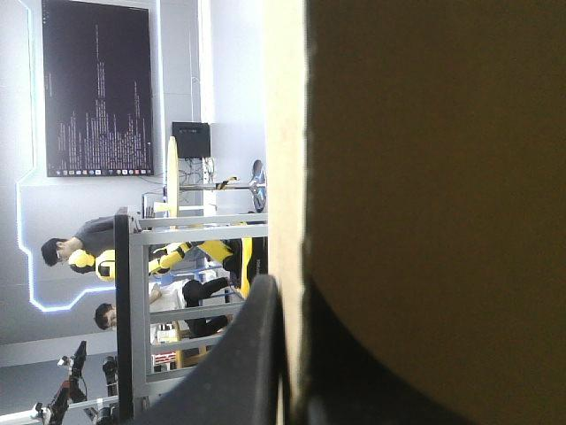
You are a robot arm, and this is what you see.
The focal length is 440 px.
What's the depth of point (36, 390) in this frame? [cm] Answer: Approximately 475 centimetres.
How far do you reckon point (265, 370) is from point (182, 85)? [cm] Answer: Approximately 576 centimetres.
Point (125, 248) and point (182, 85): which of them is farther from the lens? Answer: Point (182, 85).
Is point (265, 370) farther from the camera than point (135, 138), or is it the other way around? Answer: Point (135, 138).
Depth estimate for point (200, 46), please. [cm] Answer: Approximately 563 centimetres.
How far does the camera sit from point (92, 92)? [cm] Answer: Approximately 515 centimetres.
